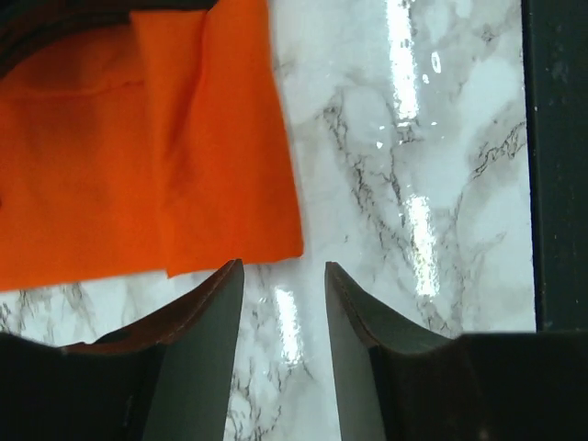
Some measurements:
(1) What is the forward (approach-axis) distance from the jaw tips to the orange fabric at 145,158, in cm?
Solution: 8.9 centimeters.
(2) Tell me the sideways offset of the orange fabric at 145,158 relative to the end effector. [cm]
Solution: Left: 8.5 centimeters.
